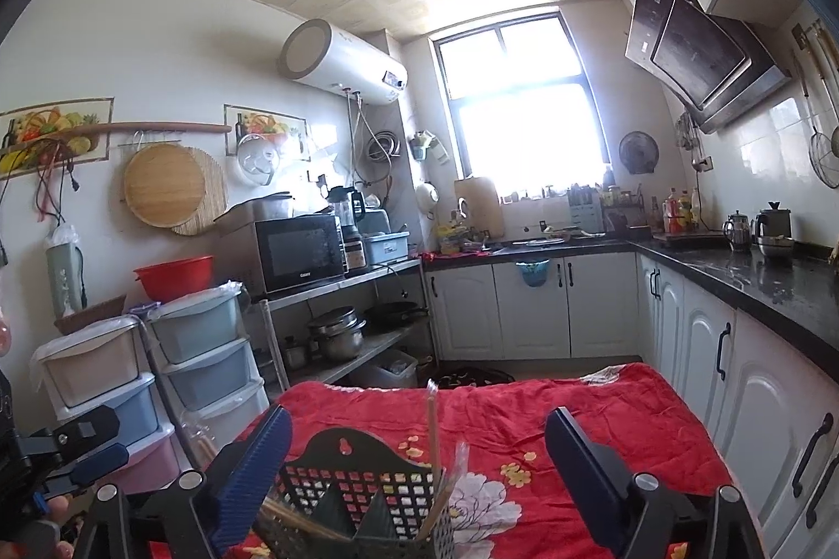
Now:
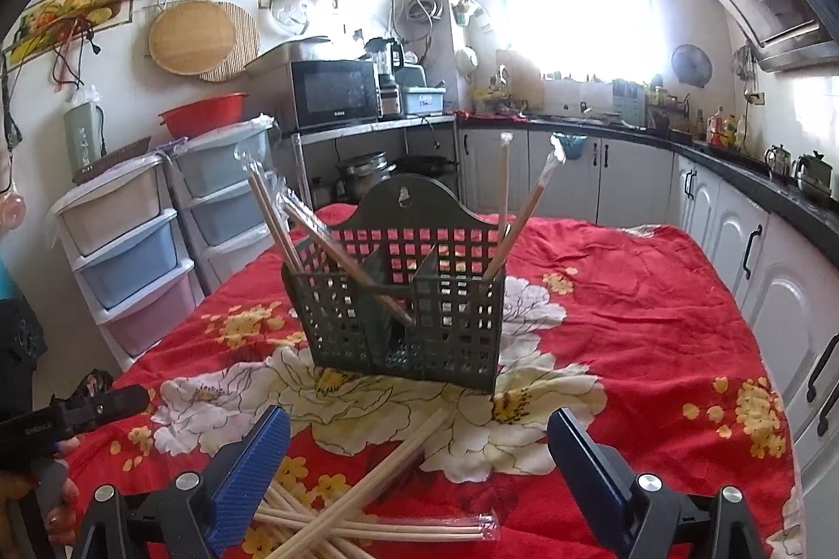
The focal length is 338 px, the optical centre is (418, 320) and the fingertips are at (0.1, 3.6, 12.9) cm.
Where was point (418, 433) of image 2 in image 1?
out of view
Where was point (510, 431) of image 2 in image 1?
out of view
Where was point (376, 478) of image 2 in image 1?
out of view
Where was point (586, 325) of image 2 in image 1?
[540, 523]
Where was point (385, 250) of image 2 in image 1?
[335, 488]
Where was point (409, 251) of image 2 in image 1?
[358, 489]
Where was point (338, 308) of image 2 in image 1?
[299, 544]
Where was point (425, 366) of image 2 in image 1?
out of view
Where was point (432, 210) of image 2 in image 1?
[372, 458]
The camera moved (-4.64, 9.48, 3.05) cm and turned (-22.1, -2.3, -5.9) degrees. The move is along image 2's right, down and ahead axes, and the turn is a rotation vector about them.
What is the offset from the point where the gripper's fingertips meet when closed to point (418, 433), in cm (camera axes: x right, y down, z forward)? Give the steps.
Same point in image 1: out of view, so can't triangulate
Depth by eye ≈ 23.7 cm
Right of the camera ≈ 0.0 cm
Down from the camera ≈ 8.2 cm
From the fingertips = (right, down, depth) - fingertips = (0.0, 8.2, 23.7) - (0.1, 3.6, 12.9) = (-0.1, 4.6, 10.8) cm
Is that point where the fingertips would close? no
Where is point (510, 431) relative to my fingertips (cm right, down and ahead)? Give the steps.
Same point in image 1: out of view, so can't triangulate
Depth by eye ≈ 23.3 cm
Right of the camera ≈ 6.8 cm
Down from the camera ≈ 8.1 cm
From the fingertips = (right, down, depth) - fingertips = (6.8, 8.1, 23.3) - (0.1, 3.6, 12.9) = (6.7, 4.5, 10.4) cm
Is that point where the fingertips would close? no
